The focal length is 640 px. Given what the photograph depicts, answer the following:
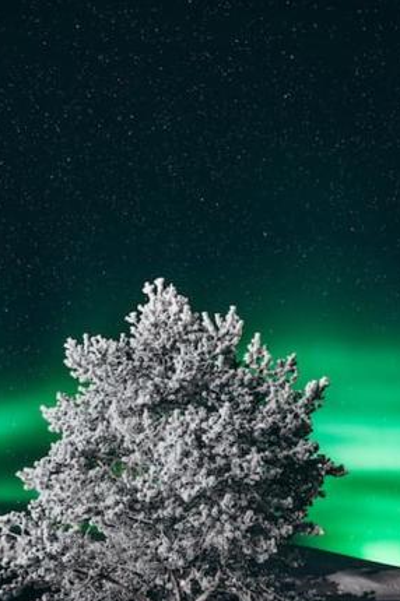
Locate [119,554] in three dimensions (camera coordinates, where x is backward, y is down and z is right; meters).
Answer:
(-13.44, 5.45, -1.72)

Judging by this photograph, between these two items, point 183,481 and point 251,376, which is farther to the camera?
point 251,376

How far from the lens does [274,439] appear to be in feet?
47.7

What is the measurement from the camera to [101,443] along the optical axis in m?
14.3

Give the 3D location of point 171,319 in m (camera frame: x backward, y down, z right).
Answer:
(-15.54, 0.49, -0.70)

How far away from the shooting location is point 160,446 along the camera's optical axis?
1295 centimetres

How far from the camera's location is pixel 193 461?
12.8m

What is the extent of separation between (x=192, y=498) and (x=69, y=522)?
2.82 metres

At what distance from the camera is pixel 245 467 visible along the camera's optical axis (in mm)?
12732

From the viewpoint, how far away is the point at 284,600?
44.7ft

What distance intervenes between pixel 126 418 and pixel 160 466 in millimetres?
1458

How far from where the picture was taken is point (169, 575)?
13516 mm

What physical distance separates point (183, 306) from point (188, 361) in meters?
1.92

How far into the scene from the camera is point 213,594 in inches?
586

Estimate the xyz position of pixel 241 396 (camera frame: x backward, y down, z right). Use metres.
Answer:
(-14.25, 2.17, 0.92)

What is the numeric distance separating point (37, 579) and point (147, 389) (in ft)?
15.2

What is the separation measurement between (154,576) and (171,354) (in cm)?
497

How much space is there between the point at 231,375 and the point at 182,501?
3063 millimetres

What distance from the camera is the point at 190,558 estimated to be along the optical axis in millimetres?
12581
